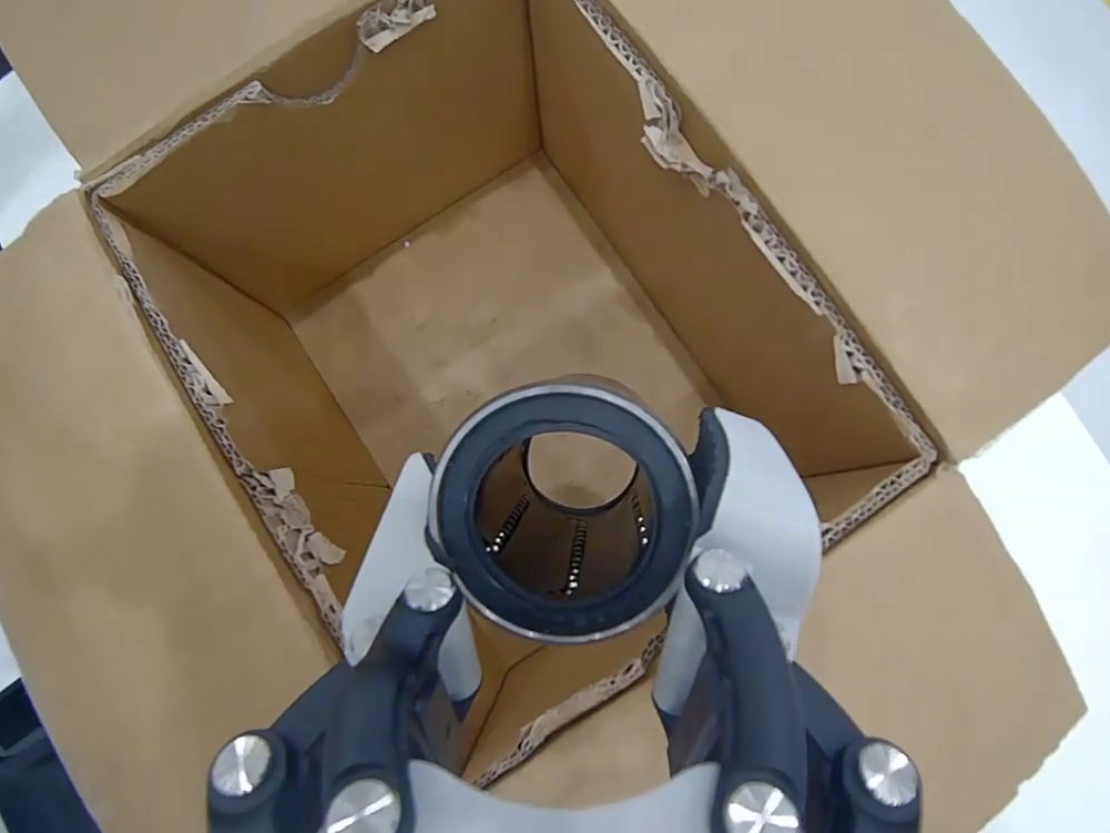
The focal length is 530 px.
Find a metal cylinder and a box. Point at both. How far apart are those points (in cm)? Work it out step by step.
Metal cylinder: pixel (582, 574), depth: about 10.4 cm
Box: pixel (405, 159), depth: about 30.7 cm
Offset in the image plane: about 22.5 cm
Depth offset = 30.7 - 10.4 = 20.3 cm
Total distance = sqrt(offset in the image plane^2 + depth offset^2) = sqrt(22.5^2 + 20.3^2) = 30.3 cm
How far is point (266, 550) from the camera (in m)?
0.196
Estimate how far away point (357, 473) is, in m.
0.310
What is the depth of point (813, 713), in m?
0.079
